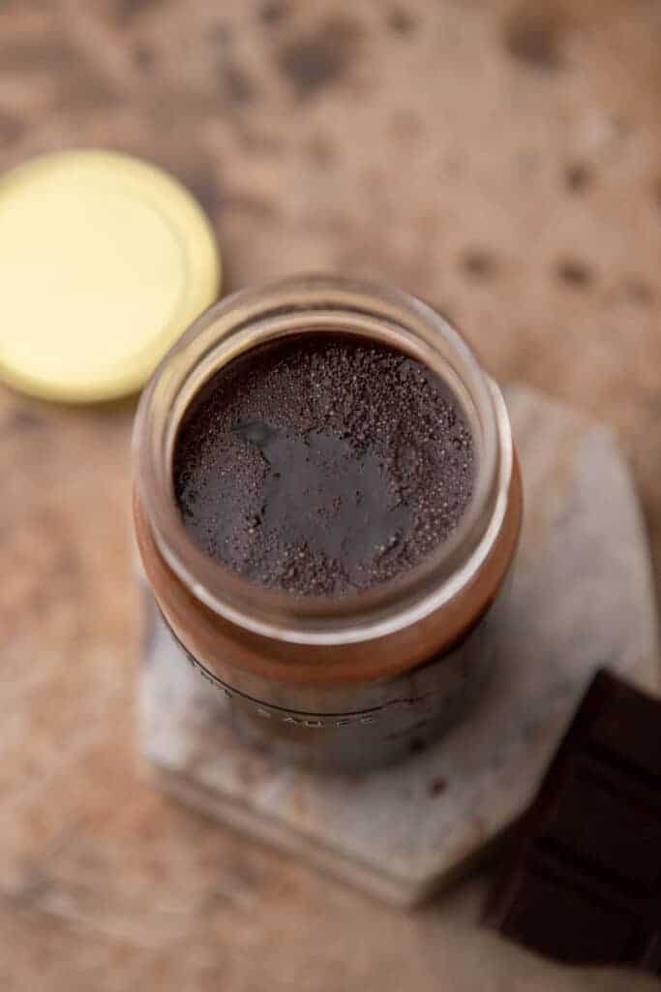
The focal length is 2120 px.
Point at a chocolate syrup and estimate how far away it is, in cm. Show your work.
Pixel: (322, 465)
Opposite edges: (173, 478), (473, 453)
Apparent size = √((473 − 173)² + (478 − 453)²) = 301 px
Real size ≈ 5.7 cm
Depth = focal length × real size / apparent size = 2120 × 5.7 / 301 = 40.1 cm
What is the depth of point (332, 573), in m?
0.394
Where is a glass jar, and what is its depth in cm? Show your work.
Pixel: (356, 636)
Opposite edges: (292, 280), (364, 763)
Apparent size = √((364 − 292)² + (763 − 280)²) = 488 px
Real size ≈ 9.2 cm
Depth = focal length × real size / apparent size = 2120 × 9.2 / 488 = 40.0 cm
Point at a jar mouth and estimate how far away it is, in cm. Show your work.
Pixel: (297, 321)
Opposite edges: (247, 291), (402, 627)
Apparent size = √((402 − 247)² + (627 − 291)²) = 370 px
Real size ≈ 6.8 cm
Depth = focal length × real size / apparent size = 2120 × 6.8 / 370 = 39.0 cm
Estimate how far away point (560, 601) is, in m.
0.460
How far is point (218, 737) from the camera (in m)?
0.453
